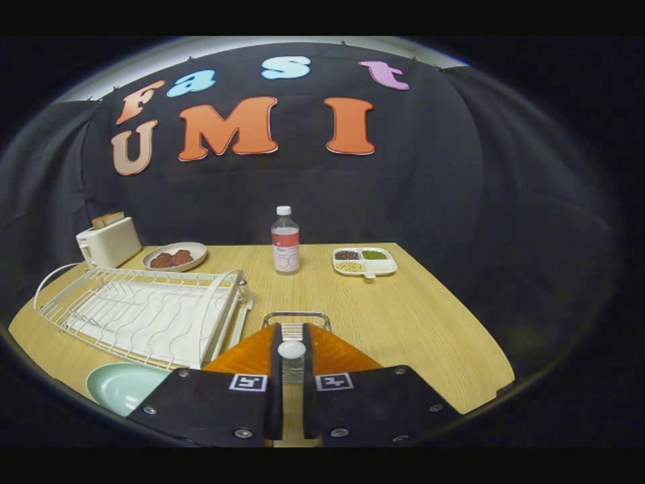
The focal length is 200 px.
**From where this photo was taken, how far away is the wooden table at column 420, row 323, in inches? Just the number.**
13.5

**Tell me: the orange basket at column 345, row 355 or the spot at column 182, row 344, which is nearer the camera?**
orange basket at column 345, row 355

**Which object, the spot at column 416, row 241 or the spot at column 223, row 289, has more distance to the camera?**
spot at column 416, row 241

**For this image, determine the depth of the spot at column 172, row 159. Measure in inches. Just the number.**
23.7

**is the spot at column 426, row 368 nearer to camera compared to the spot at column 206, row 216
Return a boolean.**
true

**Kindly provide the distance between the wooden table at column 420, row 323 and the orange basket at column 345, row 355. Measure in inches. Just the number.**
12.6

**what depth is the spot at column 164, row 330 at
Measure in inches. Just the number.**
9.9

